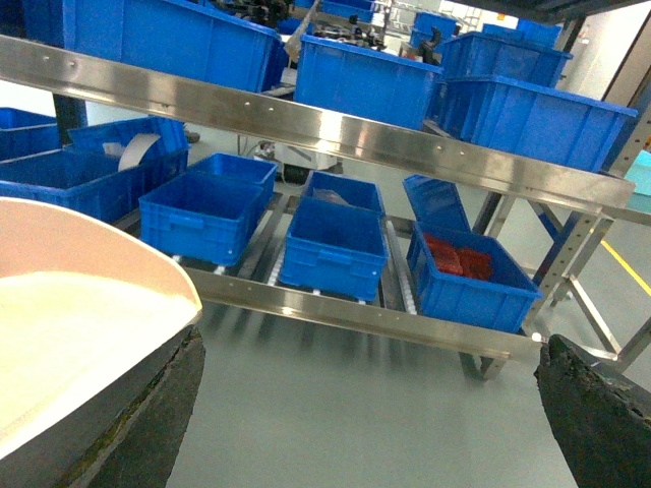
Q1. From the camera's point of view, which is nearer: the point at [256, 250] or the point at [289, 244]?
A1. Comparing the point at [256, 250] with the point at [289, 244], the nearer to the camera is the point at [289, 244].

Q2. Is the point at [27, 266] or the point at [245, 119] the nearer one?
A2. The point at [27, 266] and the point at [245, 119] differ in depth, and the closer of them is the point at [27, 266].

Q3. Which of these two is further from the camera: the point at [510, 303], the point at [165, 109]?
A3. Of the point at [510, 303] and the point at [165, 109], the more distant from the viewpoint is the point at [510, 303].

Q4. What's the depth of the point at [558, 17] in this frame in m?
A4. The camera's distance to the point at [558, 17] comes out to 1.47 m.

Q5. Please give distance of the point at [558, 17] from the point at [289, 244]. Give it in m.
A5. The point at [558, 17] and the point at [289, 244] sit about 1.28 m from each other.

